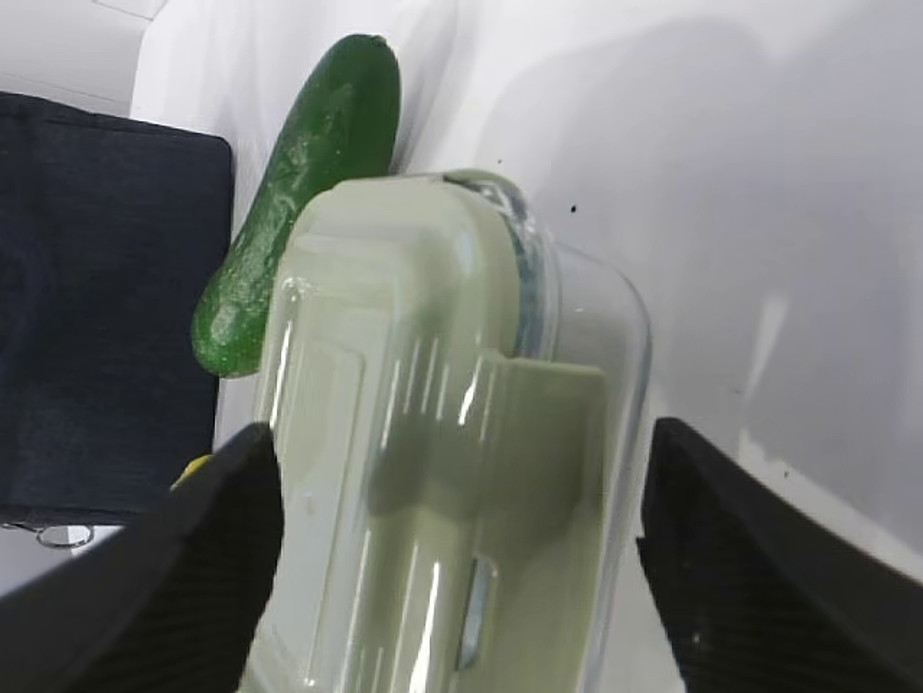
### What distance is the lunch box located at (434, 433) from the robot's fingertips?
7 millimeters

